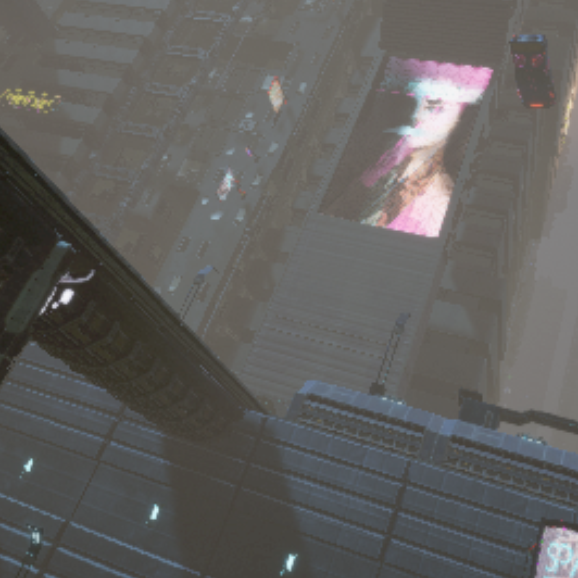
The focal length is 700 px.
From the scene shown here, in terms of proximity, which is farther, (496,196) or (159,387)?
(496,196)

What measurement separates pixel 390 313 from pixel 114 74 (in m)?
30.0

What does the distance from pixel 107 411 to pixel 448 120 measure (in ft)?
157

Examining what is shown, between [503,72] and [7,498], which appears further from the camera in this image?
[503,72]

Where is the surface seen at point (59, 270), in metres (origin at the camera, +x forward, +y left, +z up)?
(17.80, 5.52, 0.52)

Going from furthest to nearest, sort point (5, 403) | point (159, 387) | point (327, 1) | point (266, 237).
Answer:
point (327, 1)
point (266, 237)
point (5, 403)
point (159, 387)

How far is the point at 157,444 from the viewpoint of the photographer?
94.2ft

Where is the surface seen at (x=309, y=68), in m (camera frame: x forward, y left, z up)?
(53.50, -1.80, 17.35)

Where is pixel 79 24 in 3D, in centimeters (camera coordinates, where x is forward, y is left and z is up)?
(5804, 1691, 2184)

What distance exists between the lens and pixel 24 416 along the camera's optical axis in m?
30.9

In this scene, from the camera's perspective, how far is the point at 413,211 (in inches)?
2585

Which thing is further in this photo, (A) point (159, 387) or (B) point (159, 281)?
(B) point (159, 281)

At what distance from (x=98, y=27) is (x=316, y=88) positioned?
62.3 feet

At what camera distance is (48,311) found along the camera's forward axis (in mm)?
17986

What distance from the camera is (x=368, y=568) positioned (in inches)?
972

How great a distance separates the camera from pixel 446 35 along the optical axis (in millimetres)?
47999

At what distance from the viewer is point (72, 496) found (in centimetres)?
2893

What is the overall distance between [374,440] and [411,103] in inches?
1839

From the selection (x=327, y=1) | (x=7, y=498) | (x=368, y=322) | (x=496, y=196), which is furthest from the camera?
(x=327, y=1)

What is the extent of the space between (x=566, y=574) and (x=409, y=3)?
39.6 m

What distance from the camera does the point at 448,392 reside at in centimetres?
4126

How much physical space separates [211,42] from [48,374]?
3743 centimetres

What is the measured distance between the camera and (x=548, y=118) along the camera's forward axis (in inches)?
2129
